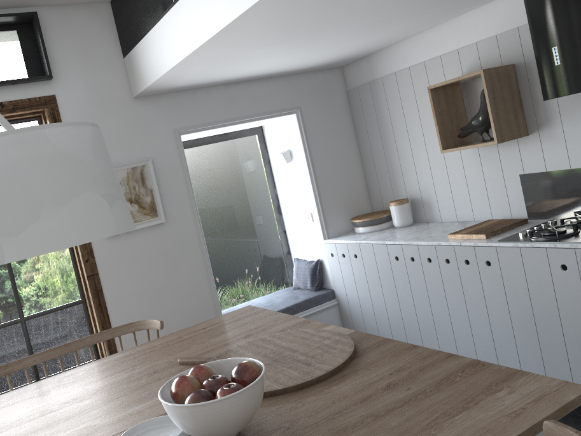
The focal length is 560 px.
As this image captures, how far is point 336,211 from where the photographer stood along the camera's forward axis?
4.82 m

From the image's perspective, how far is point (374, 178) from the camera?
4.89 meters

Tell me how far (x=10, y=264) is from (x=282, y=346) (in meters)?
2.27

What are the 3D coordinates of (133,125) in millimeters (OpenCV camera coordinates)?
(-1120, -654, 3907)

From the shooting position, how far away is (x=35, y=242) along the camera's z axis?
120 cm

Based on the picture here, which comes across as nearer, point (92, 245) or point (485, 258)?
point (485, 258)

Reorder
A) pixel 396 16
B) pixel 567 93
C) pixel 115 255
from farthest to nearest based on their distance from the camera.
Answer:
pixel 115 255 → pixel 396 16 → pixel 567 93

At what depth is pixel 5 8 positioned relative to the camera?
137 inches

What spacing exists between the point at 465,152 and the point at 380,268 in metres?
1.02

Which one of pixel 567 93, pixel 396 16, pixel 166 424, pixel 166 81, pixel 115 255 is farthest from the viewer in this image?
pixel 115 255

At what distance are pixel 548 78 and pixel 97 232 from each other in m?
2.57

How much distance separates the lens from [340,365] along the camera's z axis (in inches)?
76.0

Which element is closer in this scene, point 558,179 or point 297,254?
point 558,179

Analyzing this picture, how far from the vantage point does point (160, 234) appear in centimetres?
400

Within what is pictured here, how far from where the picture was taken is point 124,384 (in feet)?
7.32

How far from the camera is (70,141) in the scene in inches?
50.5

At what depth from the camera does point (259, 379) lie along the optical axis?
5.12 ft

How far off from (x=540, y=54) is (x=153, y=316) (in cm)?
290

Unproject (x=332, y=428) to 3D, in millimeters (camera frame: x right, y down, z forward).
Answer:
(113, 564, 1553)

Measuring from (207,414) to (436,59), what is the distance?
3.28m

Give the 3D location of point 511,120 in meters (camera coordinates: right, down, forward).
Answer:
(1.34, -0.60, 3.53)

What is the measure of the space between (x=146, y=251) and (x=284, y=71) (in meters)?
1.74

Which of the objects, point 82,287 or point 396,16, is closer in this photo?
point 396,16
